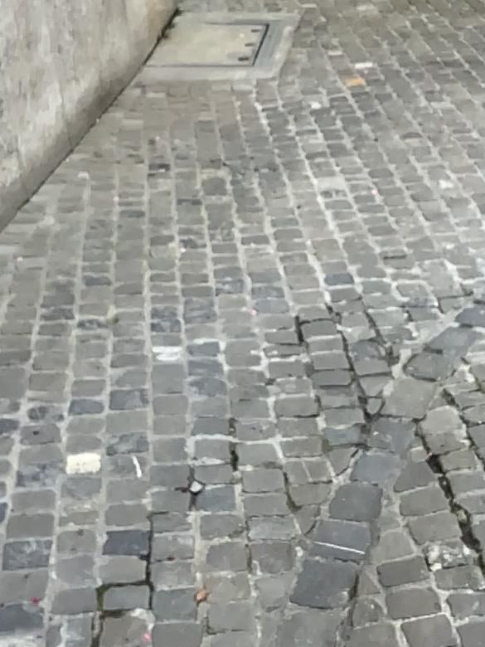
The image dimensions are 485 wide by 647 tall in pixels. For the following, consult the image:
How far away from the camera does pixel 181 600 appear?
2689 millimetres

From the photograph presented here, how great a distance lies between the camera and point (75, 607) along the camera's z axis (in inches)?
105

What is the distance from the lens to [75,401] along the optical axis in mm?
3469

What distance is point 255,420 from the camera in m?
3.36

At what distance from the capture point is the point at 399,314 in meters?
3.88

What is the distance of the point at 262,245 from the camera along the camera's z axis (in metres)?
4.40

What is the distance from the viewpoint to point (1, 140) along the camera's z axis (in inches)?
183

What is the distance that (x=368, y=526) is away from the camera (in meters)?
2.89

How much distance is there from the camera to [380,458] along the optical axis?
315 centimetres
